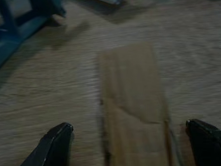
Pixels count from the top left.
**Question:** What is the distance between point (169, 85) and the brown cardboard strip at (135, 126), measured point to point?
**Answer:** The 3D distance between point (169, 85) and the brown cardboard strip at (135, 126) comes to 1.5 inches.

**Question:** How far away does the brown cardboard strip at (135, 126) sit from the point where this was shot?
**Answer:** Relative to the camera, the brown cardboard strip at (135, 126) sits at a depth of 4.2 inches.

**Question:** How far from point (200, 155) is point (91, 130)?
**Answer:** As the crow flies, point (91, 130) to point (200, 155) is 2.2 inches.

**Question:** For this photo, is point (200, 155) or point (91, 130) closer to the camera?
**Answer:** Of point (200, 155) and point (91, 130), the one in front from the camera's view is point (200, 155).

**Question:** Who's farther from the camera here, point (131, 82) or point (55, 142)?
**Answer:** Of point (131, 82) and point (55, 142), the more remote from the camera is point (131, 82).

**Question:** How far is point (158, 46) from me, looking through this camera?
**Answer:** Point (158, 46) appears at a camera distance of 6.0 inches.

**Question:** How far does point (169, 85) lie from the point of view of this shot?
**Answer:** In this image, the depth of point (169, 85) is roughly 5.0 inches.

